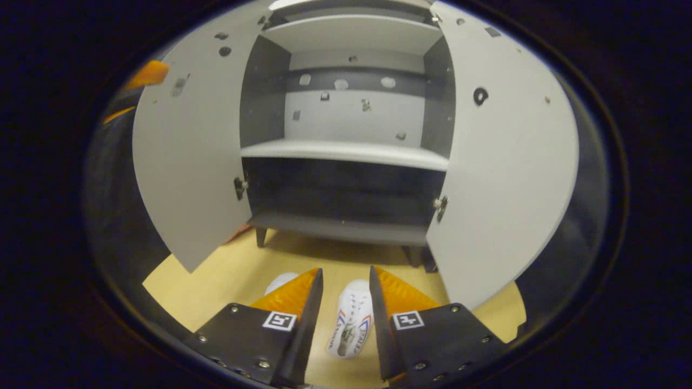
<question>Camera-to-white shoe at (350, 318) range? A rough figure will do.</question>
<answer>10 inches</answer>
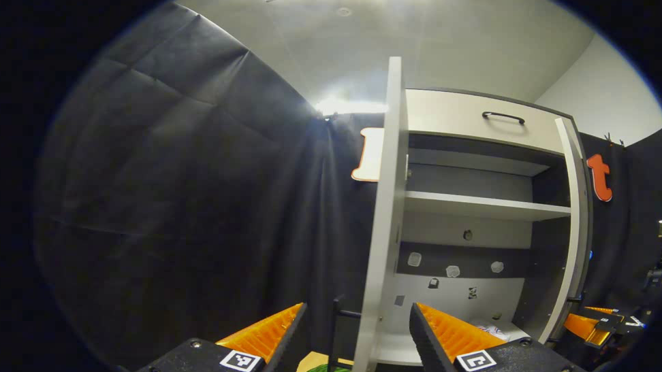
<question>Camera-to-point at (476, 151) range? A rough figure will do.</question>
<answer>19 inches</answer>
